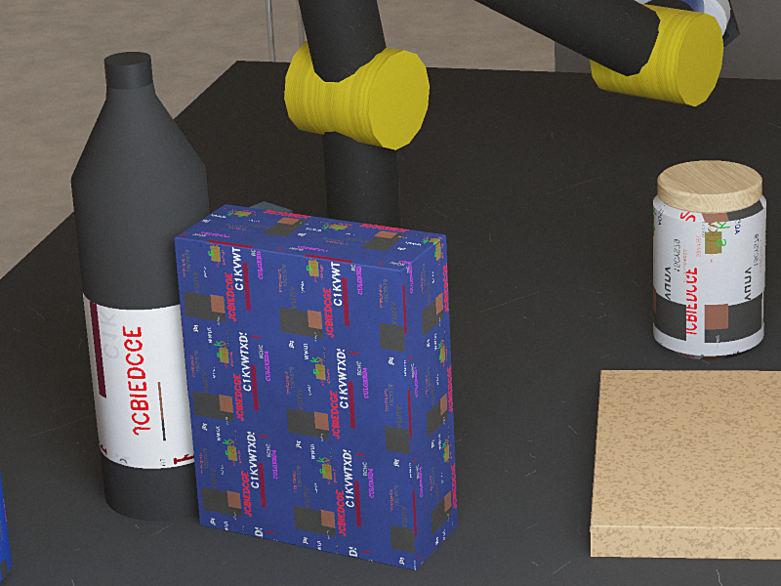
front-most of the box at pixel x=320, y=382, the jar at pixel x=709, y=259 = box
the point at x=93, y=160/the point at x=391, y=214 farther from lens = point at x=391, y=214
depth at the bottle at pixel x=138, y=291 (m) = 1.47
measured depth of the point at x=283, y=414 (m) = 1.45
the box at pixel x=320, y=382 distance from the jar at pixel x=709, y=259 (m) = 0.39
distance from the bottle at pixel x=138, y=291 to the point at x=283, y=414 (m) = 0.12
